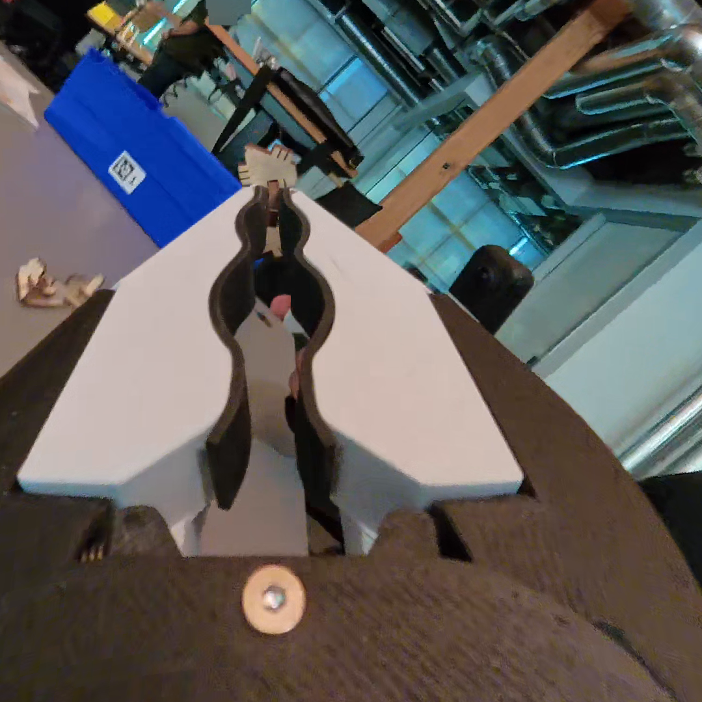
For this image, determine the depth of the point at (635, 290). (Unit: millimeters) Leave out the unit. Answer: 3158
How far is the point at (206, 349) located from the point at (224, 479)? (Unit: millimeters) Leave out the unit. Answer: 19
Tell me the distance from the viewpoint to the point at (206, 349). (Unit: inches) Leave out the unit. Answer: 3.2
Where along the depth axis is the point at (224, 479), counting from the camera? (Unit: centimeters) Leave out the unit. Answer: 7.6
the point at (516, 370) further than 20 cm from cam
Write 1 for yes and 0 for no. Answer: 0
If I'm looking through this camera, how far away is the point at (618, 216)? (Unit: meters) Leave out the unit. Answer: 3.962
